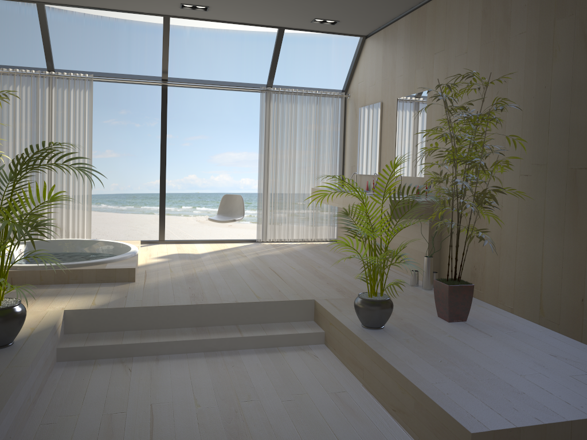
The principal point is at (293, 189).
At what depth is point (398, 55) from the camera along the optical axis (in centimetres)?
566

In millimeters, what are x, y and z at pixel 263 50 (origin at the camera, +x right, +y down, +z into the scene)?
(-1001, -4622, 16881)

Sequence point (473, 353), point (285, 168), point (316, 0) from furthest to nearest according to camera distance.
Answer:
point (285, 168) > point (316, 0) > point (473, 353)

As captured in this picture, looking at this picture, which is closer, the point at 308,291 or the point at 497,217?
the point at 497,217

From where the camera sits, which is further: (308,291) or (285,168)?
(285,168)

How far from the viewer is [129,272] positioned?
4.42 meters

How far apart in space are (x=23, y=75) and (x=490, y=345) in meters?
5.74

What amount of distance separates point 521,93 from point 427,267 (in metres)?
1.64

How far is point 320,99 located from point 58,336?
466cm

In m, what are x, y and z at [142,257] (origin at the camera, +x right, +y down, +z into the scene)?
(-1.67, 0.75, 5.60)

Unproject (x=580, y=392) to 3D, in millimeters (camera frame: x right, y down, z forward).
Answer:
(1378, 976, 2437)

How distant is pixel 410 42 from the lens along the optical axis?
538cm

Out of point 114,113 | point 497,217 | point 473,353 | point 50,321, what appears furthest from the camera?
point 114,113

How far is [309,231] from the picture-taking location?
7.05m

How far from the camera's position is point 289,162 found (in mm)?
6908

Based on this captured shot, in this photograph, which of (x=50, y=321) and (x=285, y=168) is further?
(x=285, y=168)

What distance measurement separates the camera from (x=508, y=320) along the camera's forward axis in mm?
3603

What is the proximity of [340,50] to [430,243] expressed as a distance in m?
13.2

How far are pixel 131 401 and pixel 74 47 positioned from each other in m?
14.8

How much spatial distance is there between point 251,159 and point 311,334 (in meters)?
13.5

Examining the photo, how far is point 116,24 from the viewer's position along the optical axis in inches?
622

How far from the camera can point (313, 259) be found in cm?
580

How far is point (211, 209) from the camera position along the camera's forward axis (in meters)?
16.9
